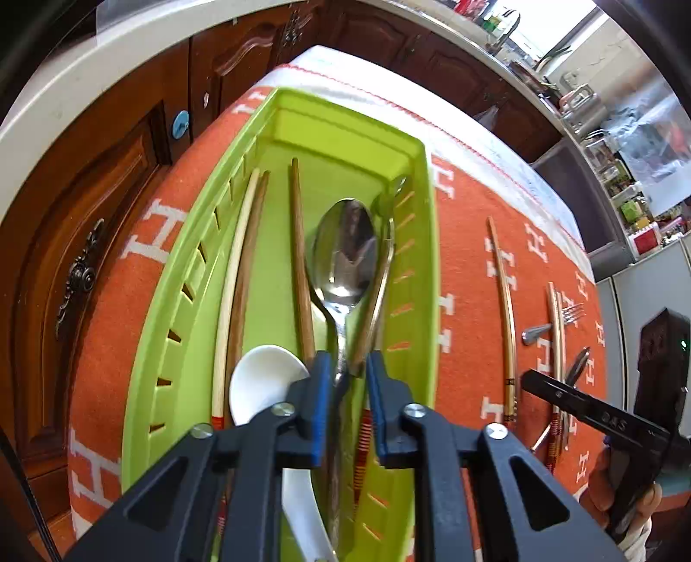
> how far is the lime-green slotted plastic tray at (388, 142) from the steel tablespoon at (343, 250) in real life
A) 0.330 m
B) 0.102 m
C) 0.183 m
B
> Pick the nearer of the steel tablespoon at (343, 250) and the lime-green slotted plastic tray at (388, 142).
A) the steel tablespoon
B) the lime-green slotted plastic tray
A
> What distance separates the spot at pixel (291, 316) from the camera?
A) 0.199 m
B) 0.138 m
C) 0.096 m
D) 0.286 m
B
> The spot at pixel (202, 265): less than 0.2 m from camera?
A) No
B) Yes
B
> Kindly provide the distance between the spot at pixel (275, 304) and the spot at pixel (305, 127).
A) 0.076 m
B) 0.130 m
B
